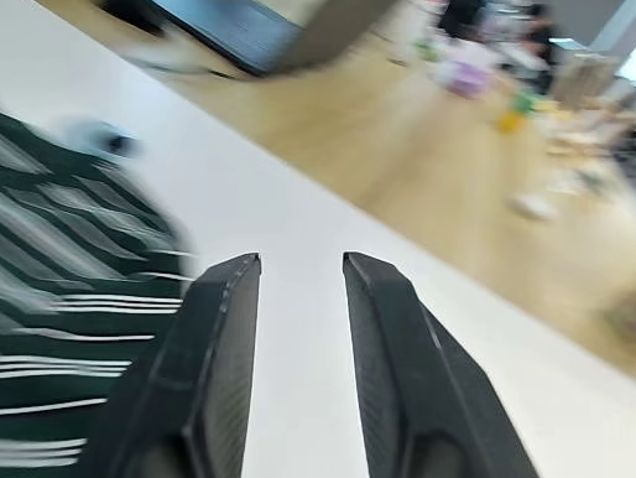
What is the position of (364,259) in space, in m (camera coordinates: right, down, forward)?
(0.011, 0.005, 0.089)

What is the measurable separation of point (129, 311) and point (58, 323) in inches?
1.33

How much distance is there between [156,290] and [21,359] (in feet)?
0.243

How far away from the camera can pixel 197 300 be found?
0.069m

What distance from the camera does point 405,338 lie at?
0.210 feet

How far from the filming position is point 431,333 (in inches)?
2.58

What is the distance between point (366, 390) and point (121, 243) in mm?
214

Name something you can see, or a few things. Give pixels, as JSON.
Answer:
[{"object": "laptop", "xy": [264, 29]}]

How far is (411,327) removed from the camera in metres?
0.066

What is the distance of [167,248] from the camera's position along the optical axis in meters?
0.249

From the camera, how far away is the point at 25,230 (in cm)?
21.0

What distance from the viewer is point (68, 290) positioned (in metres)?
0.196

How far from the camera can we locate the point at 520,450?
0.053 m

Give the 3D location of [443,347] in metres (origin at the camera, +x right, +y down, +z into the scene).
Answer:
(0.021, 0.018, 0.064)

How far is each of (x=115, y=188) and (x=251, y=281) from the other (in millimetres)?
231
